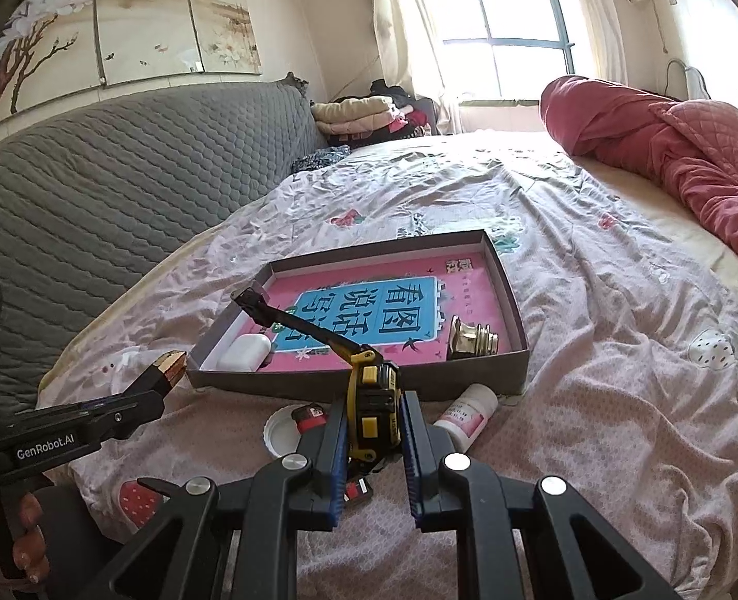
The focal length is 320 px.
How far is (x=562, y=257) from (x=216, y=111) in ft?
4.116

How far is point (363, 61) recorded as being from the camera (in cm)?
223.5

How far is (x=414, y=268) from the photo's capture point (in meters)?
0.383

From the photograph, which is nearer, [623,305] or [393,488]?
[393,488]

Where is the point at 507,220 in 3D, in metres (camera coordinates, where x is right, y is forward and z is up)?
(0.223, 0.471, 0.132)

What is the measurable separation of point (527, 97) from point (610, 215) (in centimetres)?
275.6

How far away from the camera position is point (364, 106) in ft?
5.578

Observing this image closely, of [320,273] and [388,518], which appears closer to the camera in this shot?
[388,518]

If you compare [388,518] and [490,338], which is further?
[490,338]

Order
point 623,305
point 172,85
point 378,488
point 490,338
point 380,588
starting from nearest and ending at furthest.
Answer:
point 380,588, point 378,488, point 490,338, point 623,305, point 172,85

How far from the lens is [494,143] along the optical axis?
1.078 metres

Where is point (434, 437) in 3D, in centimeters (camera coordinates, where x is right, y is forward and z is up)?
(2.0, 8.9, -4.2)

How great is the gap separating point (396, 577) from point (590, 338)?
23.2 cm

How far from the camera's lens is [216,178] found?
969 mm

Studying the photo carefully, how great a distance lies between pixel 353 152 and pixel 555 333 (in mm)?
1677

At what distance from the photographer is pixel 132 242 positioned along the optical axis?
64.7cm

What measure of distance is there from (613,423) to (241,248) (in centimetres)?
67.1

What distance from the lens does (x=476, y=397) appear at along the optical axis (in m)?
0.187

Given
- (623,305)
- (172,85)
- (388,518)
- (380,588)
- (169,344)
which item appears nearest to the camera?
(380,588)

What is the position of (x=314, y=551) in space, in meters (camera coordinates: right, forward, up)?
(-0.033, 0.138, -0.143)

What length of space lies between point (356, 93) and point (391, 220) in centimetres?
250.4

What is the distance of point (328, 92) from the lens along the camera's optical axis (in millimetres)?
2430

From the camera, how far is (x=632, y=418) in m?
0.140
